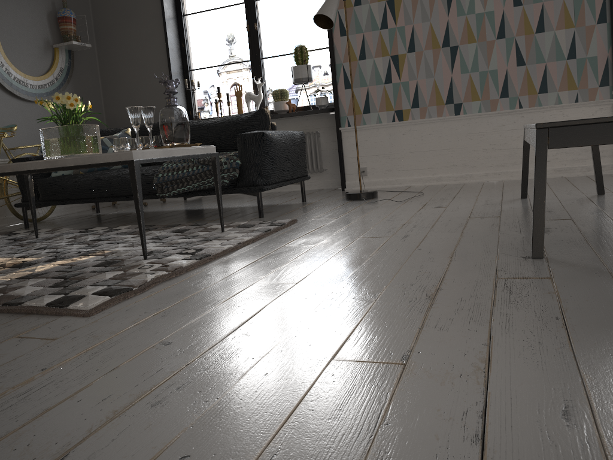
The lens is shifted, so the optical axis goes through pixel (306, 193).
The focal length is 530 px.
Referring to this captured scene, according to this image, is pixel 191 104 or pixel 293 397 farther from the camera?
pixel 191 104

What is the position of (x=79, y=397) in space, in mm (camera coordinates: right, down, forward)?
(-452, 406, 1058)

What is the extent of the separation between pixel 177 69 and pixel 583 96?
12.9ft

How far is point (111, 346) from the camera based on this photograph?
1337 mm

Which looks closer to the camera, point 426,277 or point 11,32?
point 426,277

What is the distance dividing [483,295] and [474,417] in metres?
0.66

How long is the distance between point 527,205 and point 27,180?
3132 mm

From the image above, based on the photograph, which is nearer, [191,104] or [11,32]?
[11,32]

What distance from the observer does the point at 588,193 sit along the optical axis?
3.29 meters

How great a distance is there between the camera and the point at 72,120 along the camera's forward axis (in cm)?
292

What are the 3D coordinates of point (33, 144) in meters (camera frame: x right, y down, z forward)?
(-2.62, -0.48, 5.08)

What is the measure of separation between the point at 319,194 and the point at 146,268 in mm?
2908

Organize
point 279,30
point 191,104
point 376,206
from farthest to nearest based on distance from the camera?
point 279,30
point 191,104
point 376,206

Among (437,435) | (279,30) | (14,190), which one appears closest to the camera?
(437,435)

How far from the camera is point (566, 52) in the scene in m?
4.29

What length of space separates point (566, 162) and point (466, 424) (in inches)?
161

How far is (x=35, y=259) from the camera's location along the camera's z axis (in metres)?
2.67

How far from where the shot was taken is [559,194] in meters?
3.33

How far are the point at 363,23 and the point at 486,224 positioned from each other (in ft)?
9.44

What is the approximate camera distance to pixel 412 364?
3.49 feet

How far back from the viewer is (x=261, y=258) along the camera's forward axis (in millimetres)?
2254

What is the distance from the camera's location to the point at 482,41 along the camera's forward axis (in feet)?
14.8

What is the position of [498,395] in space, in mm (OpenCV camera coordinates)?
(328, 344, 905)
